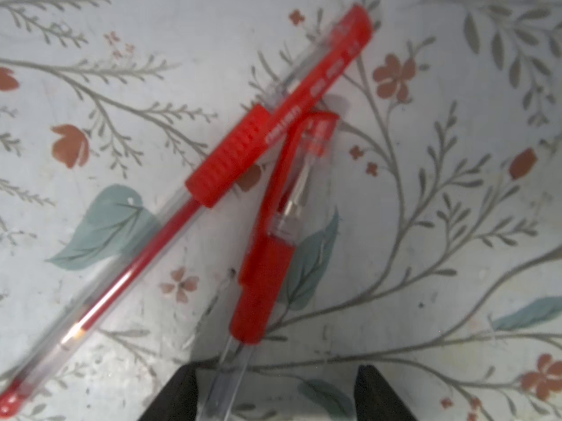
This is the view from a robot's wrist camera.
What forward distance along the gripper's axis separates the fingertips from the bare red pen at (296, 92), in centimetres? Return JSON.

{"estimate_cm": 2.7}

